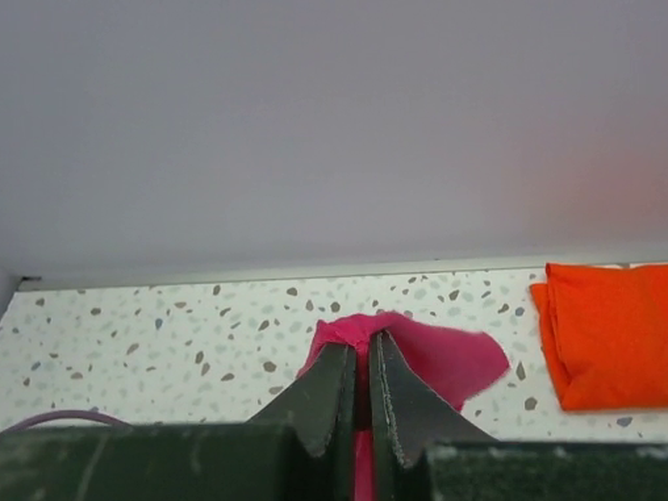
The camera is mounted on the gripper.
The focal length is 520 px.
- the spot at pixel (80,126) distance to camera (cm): 66.4
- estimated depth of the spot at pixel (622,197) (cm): 67.4
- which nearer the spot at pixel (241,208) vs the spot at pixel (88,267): spot at pixel (241,208)
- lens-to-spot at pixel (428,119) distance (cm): 60.6
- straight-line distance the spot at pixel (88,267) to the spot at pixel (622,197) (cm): 85.2
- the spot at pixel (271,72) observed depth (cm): 57.8
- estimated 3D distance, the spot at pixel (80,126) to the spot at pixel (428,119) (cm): 42.7
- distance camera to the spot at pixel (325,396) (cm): 8.9
